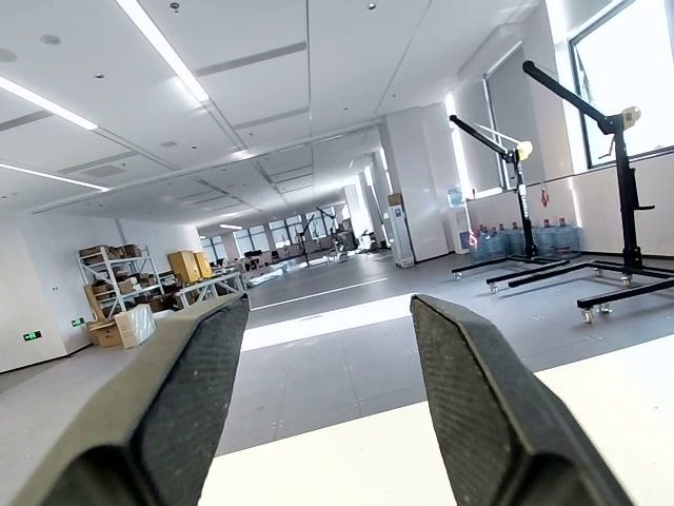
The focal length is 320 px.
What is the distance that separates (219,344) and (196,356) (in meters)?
0.011

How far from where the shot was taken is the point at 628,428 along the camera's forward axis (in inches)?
12.85

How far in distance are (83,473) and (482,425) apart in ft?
0.219

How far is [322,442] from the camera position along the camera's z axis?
17.08 inches

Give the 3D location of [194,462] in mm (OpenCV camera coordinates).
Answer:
(-30, 39, 67)

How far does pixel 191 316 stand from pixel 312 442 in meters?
0.428

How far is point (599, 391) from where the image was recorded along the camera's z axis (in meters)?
0.393

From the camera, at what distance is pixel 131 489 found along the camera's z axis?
5.0 cm

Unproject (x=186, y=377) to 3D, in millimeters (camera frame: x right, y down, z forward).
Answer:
(-30, 20, 64)

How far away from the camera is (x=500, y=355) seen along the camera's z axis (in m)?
0.065

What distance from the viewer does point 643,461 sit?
0.286 meters

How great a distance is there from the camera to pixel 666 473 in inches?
10.47

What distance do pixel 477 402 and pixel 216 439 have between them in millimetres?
61

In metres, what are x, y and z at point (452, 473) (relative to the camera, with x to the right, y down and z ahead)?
(0.028, 0.048, 0.078)

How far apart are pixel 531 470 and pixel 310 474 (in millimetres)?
392

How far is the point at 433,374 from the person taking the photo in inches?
3.47

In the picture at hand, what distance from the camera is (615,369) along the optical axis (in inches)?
16.69

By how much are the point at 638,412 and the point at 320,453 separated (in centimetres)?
36.4
